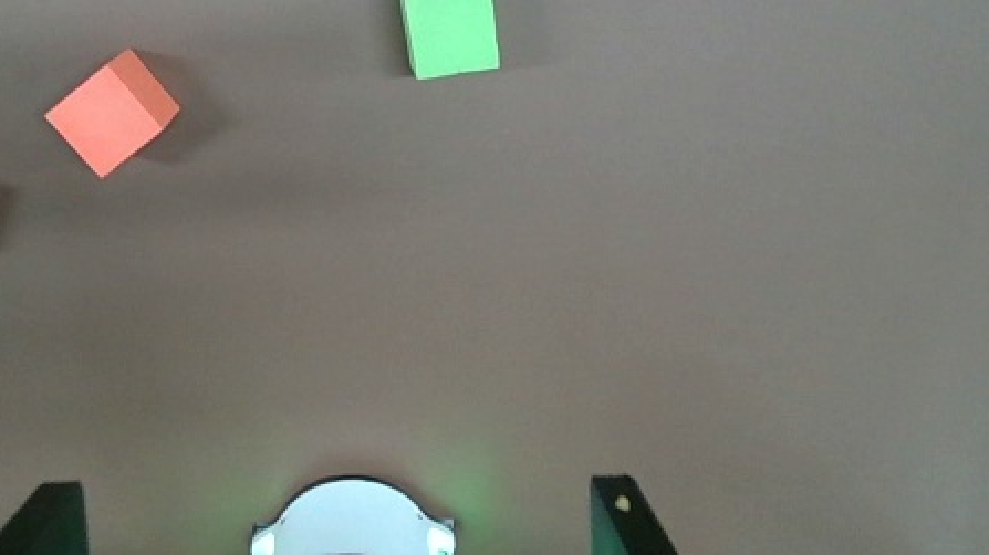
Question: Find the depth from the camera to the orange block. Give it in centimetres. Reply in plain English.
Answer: Seen from the camera, the orange block lies at a depth of 60.4 centimetres.

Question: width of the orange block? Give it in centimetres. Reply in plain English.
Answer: A gripper closing on the orange block needs an opening of about 7.8 centimetres.

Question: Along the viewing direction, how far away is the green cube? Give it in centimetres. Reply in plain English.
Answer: Measured from the camera, the green cube is 58.8 centimetres away.

